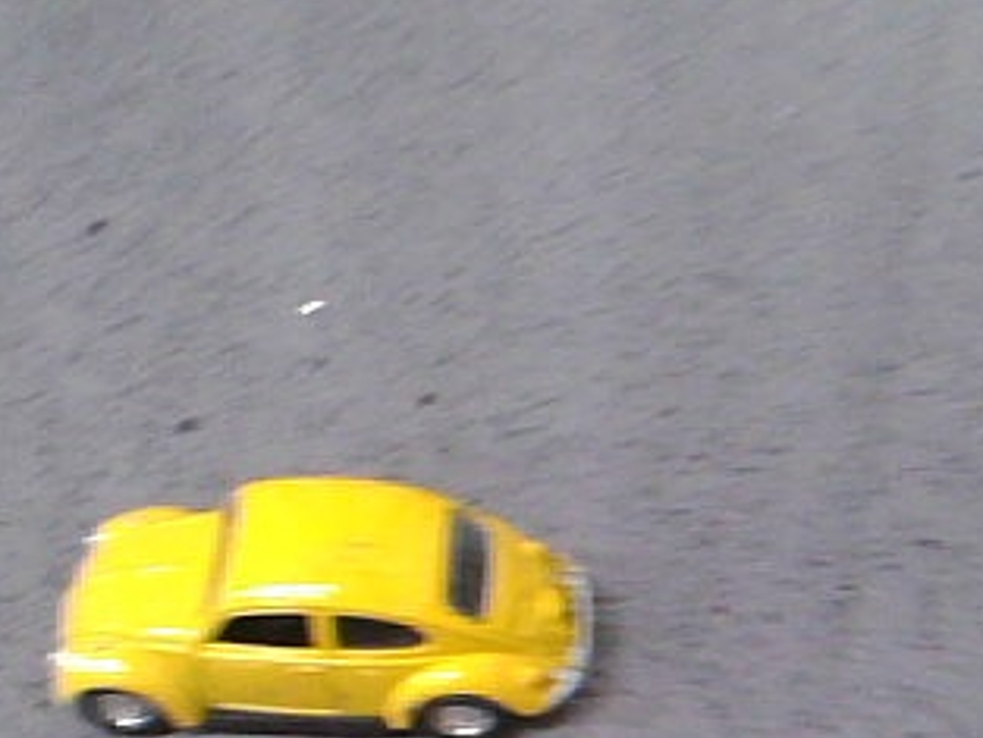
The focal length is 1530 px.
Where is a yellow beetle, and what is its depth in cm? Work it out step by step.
Location: (321, 598)
Edges: (65, 601), (593, 616)
Span in pixels = √((593 - 65)² + (616 - 601)²) = 528 px
Physical span ≈ 10.9 cm
Depth = focal length · physical span / span in pixels = 1530 · 10.9 / 528 = 31.6 cm
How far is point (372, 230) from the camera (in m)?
0.436
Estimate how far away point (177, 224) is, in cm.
44.0
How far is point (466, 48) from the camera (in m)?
0.501
